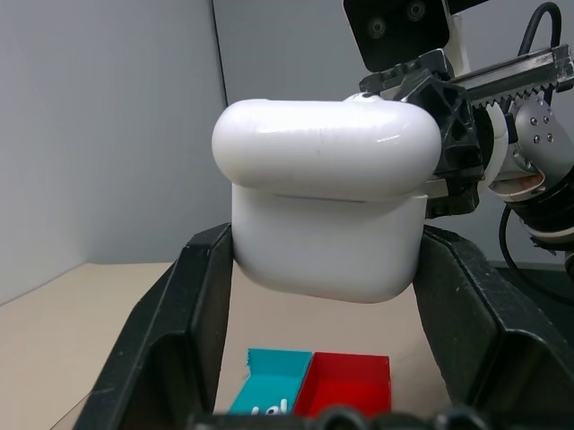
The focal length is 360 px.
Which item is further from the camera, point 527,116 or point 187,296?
point 527,116

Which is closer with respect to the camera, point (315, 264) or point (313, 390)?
point (315, 264)

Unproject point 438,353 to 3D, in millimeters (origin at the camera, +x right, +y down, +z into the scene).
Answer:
(34, 31, 78)

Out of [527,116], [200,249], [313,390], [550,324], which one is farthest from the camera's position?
[313,390]

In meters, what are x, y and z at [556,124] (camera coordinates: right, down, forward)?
(0.179, -0.061, 0.231)

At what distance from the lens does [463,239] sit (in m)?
0.080

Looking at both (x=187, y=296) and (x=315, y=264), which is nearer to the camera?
(x=187, y=296)

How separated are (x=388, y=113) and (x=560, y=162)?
0.761 ft

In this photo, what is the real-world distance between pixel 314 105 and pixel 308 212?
26mm

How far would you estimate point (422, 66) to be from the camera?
132mm

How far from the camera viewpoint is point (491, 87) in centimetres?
11.9

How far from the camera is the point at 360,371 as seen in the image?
1.119 ft

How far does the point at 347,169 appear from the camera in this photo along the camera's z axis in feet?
0.239

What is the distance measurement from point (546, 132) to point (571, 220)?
0.074 metres

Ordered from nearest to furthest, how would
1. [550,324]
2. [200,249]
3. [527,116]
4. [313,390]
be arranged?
[550,324] → [200,249] → [527,116] → [313,390]

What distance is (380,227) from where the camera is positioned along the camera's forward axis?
0.276 feet

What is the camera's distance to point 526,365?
0.060m

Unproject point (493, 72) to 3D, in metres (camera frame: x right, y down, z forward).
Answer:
(0.071, -0.050, 0.119)

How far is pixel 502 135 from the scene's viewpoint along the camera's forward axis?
0.558 ft

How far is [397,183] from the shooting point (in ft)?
0.240

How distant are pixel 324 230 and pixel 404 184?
2.3 centimetres

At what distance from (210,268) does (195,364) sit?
20 millimetres

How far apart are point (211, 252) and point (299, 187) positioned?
0.081ft
